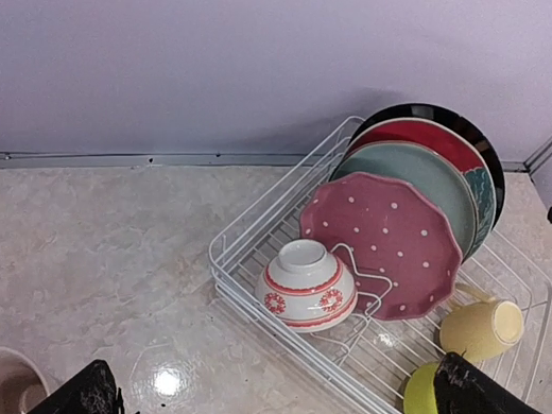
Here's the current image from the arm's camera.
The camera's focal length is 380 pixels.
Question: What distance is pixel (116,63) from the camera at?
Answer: Roughly 390mm

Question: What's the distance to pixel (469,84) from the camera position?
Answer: Roughly 534mm

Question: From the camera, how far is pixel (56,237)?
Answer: Roughly 423mm

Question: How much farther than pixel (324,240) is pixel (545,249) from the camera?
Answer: Roughly 204mm

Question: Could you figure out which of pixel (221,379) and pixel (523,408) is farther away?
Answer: Pixel (221,379)

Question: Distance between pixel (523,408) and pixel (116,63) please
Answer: Roughly 460mm

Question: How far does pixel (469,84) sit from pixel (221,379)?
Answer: Roughly 562mm

